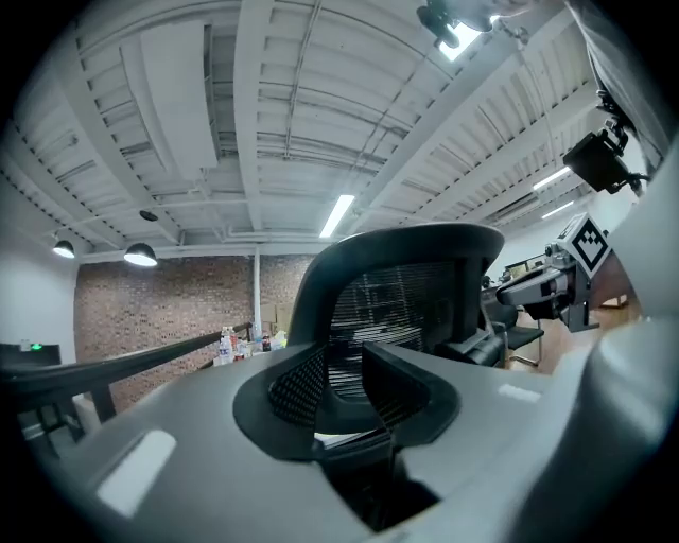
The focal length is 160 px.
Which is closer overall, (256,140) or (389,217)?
(256,140)

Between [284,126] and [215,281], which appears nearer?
[284,126]

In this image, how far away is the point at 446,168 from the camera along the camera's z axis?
6.957ft

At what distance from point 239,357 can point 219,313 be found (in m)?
2.363

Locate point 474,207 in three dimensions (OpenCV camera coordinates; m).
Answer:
(3.509, -1.606, 3.318)

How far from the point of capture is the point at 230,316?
2.646 m

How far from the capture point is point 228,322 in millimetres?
2598

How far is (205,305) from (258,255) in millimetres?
1471

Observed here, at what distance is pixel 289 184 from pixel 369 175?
1.258 metres

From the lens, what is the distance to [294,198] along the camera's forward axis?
257.8cm

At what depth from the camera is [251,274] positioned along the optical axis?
9.927 feet

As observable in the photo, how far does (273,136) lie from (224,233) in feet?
6.641

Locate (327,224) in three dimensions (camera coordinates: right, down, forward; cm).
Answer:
(-21.0, -69.3, 244.4)

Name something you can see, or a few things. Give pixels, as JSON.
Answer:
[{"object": "mesh chair", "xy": [404, 277]}]

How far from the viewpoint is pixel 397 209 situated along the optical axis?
3.324 m

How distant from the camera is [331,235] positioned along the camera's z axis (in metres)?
3.541

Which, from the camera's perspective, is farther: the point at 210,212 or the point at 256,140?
the point at 210,212

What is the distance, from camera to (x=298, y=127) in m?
1.389
